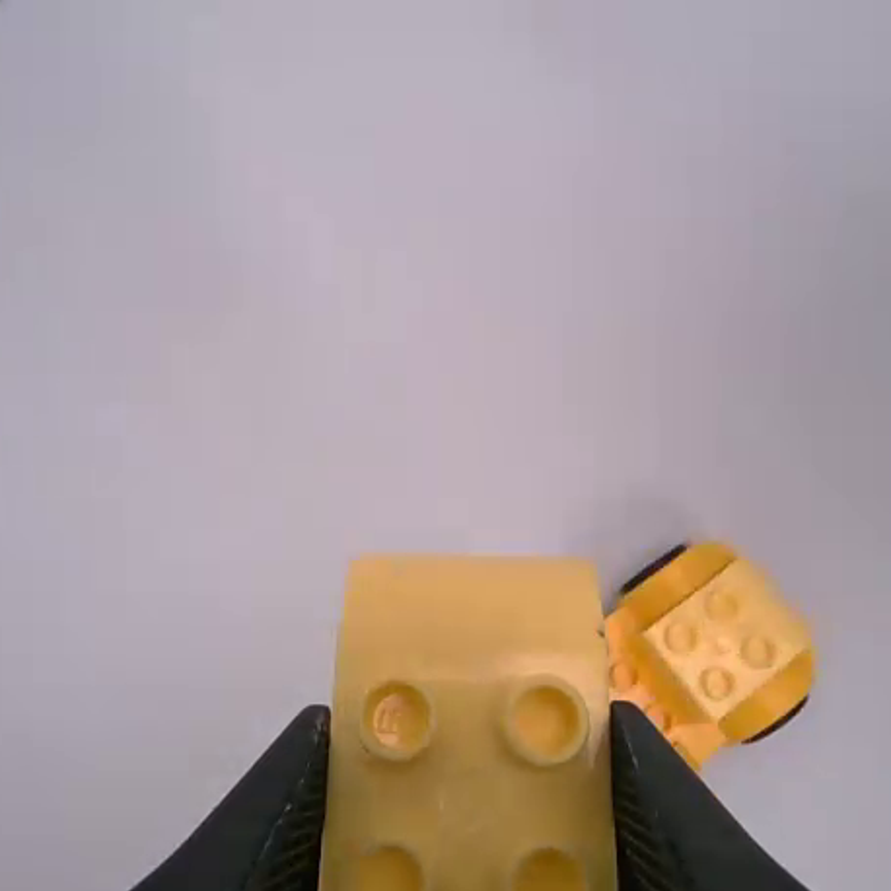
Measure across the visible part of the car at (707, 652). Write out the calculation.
True span: about 5.9 cm
Edges: (638, 574), (774, 729)
Apparent span = sqrt((774 - 638)^2 + (729 - 574)^2) = 206 px
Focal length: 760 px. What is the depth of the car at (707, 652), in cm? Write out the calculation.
Distance from the camera = focal length * true span / apparent span = 760 * 5.9 / 206 = 21.8 cm
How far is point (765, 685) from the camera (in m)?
0.221
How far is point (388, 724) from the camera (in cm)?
8.2
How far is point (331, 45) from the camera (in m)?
0.343
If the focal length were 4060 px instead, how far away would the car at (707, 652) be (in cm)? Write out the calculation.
Distance from the camera = focal length * true span / apparent span = 4060 * 5.9 / 206 = 116.3 cm
